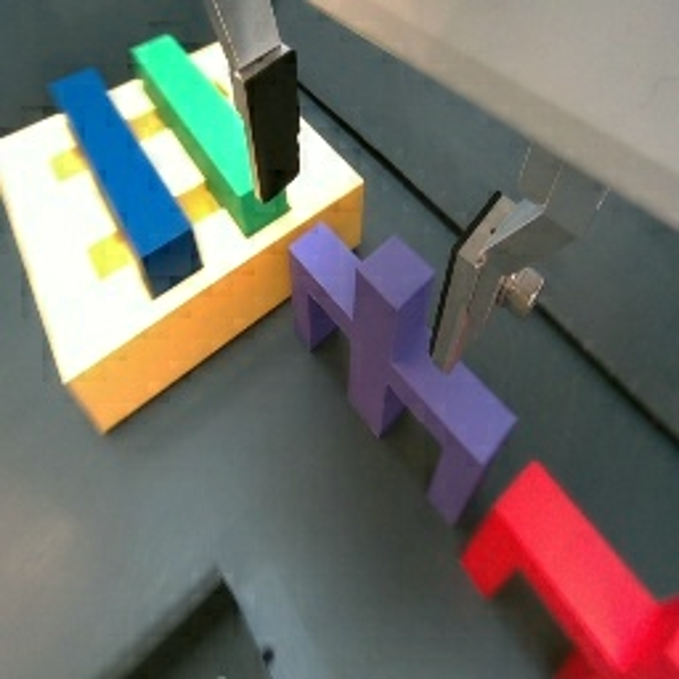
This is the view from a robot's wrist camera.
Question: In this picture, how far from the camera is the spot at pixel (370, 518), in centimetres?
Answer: 25.8 centimetres

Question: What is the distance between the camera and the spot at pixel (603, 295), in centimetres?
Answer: 30.0 centimetres

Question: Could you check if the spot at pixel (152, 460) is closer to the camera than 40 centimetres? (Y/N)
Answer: Y

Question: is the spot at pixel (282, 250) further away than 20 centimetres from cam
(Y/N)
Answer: Y

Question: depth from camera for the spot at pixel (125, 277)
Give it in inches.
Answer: 11.0 inches

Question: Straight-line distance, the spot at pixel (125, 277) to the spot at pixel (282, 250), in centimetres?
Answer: 10.8 centimetres

